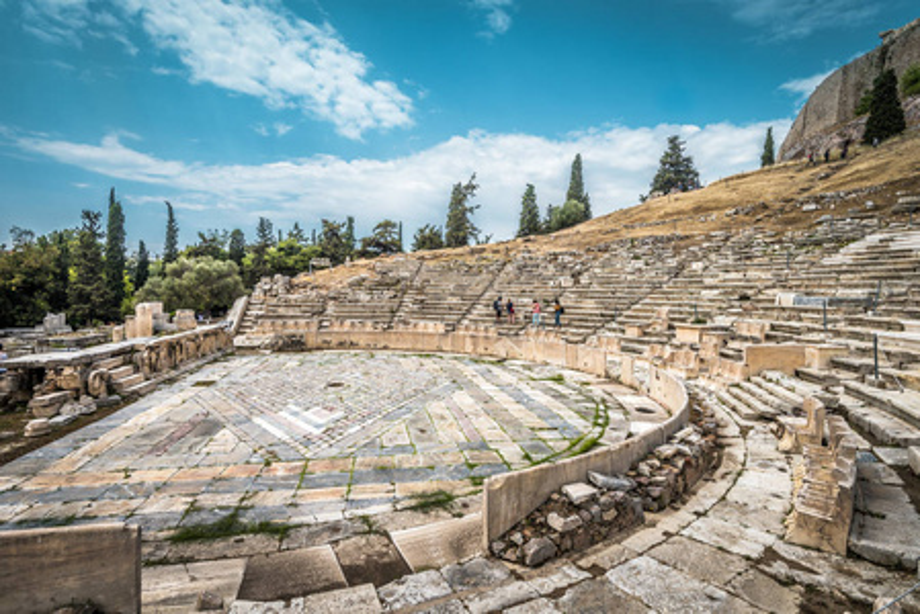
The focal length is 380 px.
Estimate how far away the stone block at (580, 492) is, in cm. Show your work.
Edge pixels: (565, 497), (597, 489)
Actual size ≈ 29.4 cm
Size in the image = √((597 − 565)² + (497 − 489)²) = 33 px
Depth = focal length × actual size ÷ size in the image = 380 × 29.4 ÷ 33 = 338.5 cm
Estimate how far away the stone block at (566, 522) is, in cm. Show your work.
Edge pixels: (546, 520), (582, 524)
Actual size ≈ 30.7 cm
Size in the image = √((582 − 546)² + (524 − 520)²) = 36 px
Depth = focal length × actual size ÷ size in the image = 380 × 30.7 ÷ 36 = 324.1 cm
